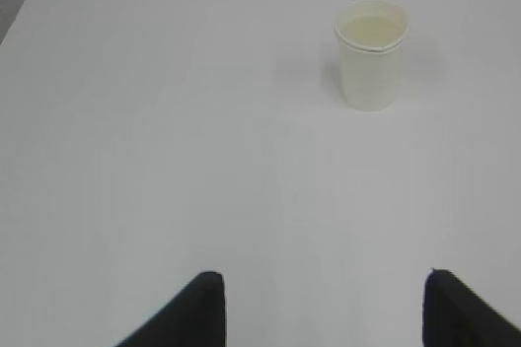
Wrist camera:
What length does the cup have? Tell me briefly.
About 10.4 centimetres, I think.
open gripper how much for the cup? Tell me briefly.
Close to 5.3 centimetres.
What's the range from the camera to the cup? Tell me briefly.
About 47.0 centimetres.
